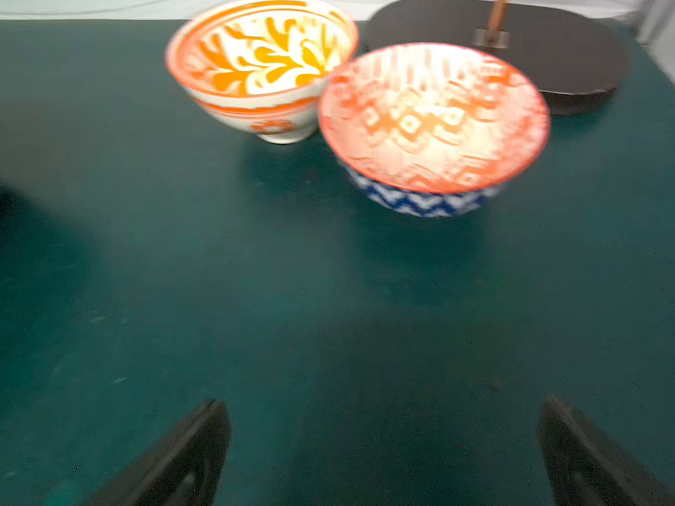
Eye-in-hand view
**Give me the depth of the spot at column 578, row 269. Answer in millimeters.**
183

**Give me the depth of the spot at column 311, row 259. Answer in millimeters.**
203

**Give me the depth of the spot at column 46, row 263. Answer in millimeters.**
215

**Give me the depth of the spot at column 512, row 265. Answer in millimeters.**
188

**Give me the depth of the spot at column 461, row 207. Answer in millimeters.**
173

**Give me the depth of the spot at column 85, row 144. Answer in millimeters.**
271

